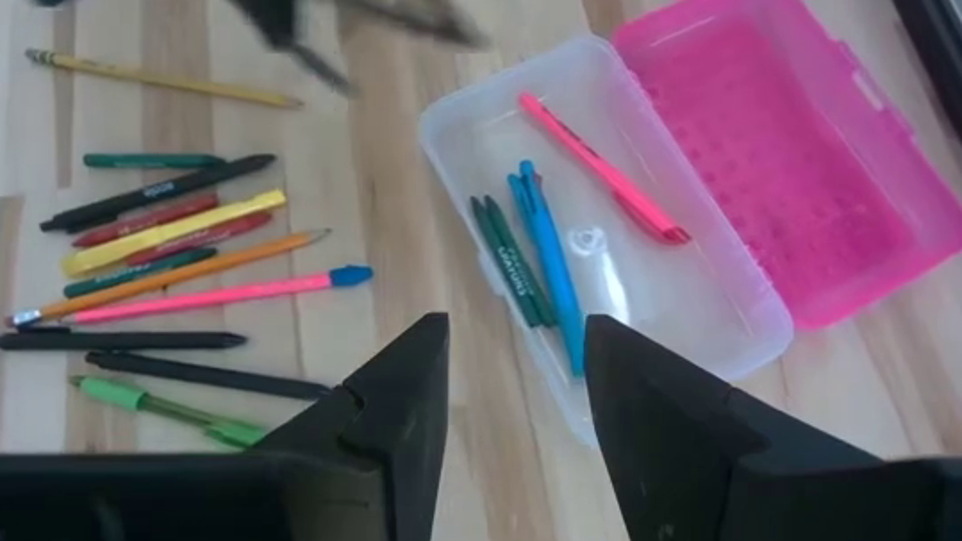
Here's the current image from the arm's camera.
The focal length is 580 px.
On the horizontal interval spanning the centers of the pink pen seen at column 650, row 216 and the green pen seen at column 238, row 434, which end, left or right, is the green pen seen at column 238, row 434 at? left
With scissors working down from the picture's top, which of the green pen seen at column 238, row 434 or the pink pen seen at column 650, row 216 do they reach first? the pink pen
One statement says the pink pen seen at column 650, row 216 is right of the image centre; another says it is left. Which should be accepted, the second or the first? the first
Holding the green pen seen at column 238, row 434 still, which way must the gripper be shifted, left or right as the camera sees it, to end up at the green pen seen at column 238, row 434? left
